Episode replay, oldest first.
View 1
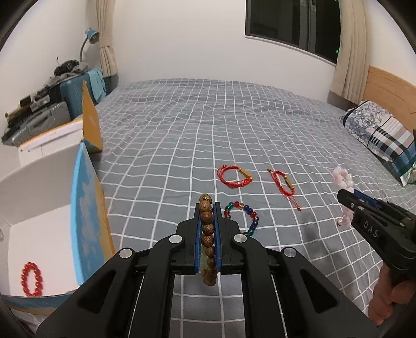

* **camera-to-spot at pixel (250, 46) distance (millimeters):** 816
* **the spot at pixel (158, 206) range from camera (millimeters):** 258
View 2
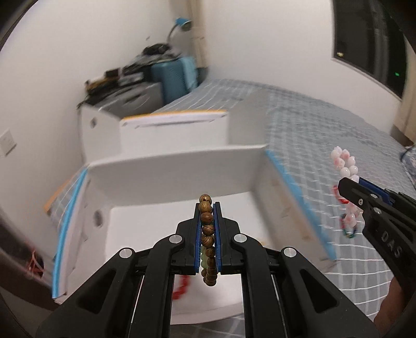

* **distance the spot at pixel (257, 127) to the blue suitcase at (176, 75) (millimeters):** 824
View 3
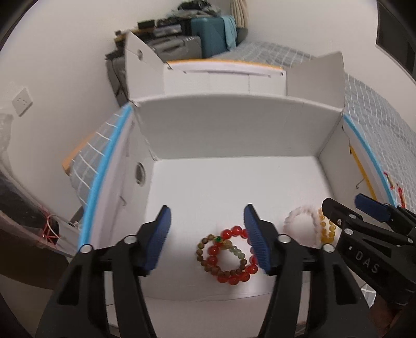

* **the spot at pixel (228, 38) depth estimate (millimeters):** 751
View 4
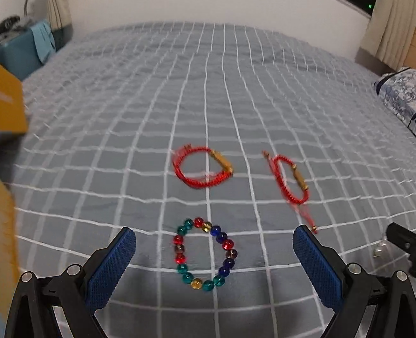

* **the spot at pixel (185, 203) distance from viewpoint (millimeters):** 199
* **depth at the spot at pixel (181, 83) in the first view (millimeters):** 935
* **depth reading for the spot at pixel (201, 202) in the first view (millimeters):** 111
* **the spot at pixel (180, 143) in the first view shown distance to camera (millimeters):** 440
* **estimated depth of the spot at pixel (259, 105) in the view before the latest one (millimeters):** 193
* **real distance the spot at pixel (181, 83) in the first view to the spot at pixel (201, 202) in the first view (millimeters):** 1030
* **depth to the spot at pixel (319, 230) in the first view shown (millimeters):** 228
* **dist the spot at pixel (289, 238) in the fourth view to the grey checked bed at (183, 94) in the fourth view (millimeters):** 332
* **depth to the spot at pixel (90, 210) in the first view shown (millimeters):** 157
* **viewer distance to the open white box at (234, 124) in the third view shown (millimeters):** 219
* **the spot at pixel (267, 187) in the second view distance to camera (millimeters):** 287
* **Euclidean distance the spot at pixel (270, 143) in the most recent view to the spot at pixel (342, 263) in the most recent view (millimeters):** 233
